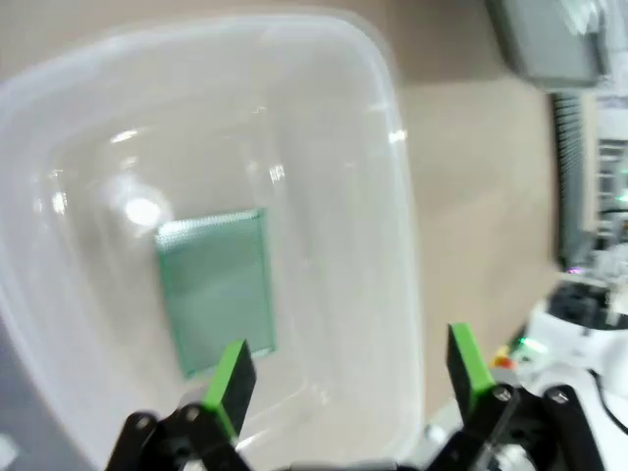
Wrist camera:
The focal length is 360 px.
The range from the camera to point x=228, y=415 is 0.10 meters.
The segment joining point x=515, y=230 and point x=433, y=323 has a length of 0.23 meters.
The estimated distance from point x=130, y=368 to point x=553, y=109 is 0.75 meters.
The camera sees point x=433, y=323 at a depth of 0.42 meters.
Measured from the camera, point x=486, y=448 is 0.07 meters away.
